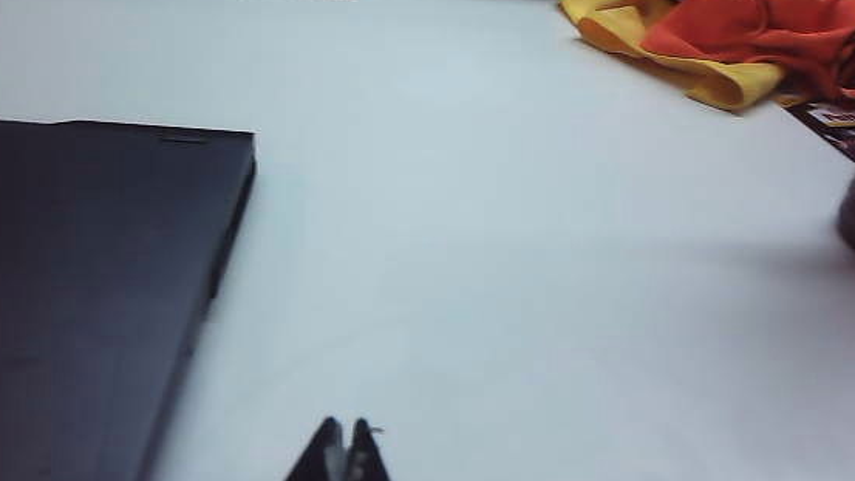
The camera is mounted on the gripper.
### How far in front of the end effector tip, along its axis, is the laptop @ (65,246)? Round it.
0.17 m

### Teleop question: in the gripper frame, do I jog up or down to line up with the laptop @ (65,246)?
down

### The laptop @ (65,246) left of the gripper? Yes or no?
yes

